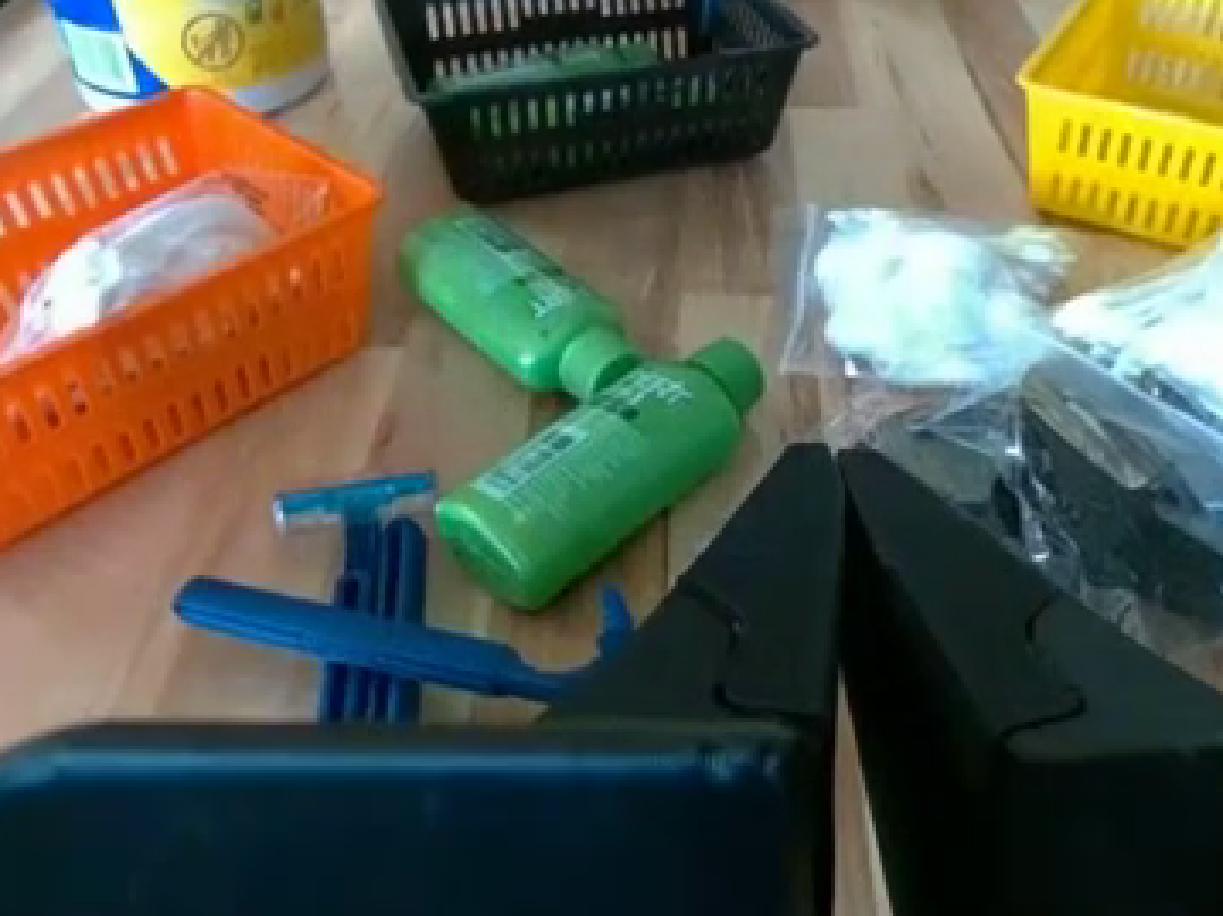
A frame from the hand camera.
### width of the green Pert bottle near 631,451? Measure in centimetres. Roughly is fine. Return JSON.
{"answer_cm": 4}

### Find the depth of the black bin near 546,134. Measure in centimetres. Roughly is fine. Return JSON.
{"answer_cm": 42}

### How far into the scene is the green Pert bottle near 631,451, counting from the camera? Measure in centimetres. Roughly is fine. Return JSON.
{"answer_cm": 29}

